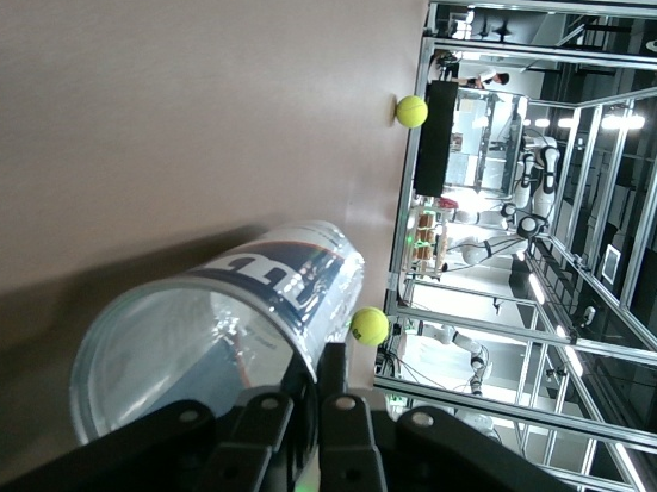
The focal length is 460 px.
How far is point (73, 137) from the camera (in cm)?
14.3
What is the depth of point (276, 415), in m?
0.115
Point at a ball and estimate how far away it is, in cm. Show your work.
Position in the image: (370, 325)
Opposite edges: (361, 343), (378, 310)
Size in pixels = √((378 - 361)² + (343 - 310)²) = 37 px
Actual size ≈ 6.5 cm
Depth = focal length · actual size / size in pixels = 460 · 6.5 / 37 = 80.8 cm
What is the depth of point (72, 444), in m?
0.163
